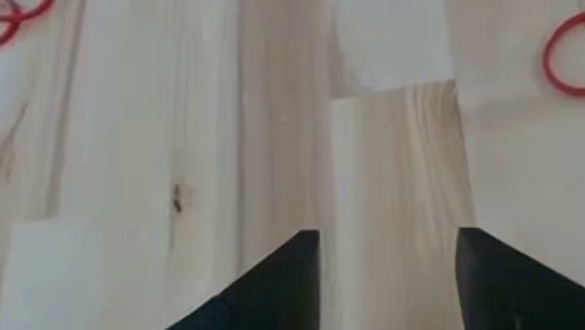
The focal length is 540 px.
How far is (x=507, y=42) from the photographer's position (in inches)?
6.92

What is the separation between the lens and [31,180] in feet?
0.752

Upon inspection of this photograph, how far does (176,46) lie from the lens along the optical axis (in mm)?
227

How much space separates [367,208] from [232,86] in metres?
0.074

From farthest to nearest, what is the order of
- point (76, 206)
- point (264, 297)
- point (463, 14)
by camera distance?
point (76, 206) → point (463, 14) → point (264, 297)

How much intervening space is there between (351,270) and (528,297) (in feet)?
0.321

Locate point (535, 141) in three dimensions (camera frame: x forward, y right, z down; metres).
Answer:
(0.161, 0.075, -0.007)

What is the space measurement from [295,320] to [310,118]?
0.122 meters

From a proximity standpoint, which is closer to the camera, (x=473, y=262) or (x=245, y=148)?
(x=473, y=262)

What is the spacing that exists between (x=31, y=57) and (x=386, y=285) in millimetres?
192

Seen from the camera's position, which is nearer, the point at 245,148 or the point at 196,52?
the point at 245,148

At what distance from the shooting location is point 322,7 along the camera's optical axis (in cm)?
20.8

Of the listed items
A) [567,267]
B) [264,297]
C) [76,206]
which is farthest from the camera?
[76,206]

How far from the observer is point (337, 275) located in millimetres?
170

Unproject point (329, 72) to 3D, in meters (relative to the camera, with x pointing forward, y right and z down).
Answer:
(0.196, 0.014, -0.033)

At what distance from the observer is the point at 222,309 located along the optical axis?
7.4 cm

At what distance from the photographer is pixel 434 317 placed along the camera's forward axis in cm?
15.5

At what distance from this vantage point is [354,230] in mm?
173

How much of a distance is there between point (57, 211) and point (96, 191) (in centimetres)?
1.8

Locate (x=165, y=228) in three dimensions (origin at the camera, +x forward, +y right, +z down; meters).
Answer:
(0.198, -0.045, 0.023)

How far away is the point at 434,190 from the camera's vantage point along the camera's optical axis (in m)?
0.168

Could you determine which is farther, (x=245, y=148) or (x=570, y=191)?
(x=245, y=148)

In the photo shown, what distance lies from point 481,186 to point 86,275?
14.2 cm
